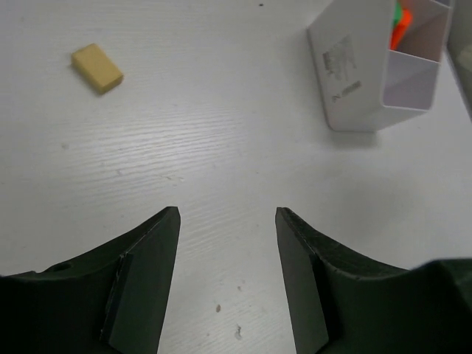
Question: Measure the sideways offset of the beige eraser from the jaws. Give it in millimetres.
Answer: left by 107

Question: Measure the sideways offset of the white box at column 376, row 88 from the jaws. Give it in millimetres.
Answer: right by 142

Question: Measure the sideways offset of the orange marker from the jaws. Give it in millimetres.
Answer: right by 169

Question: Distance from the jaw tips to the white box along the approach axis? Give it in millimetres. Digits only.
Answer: 166

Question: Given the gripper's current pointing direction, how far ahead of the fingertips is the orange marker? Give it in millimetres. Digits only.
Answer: 215

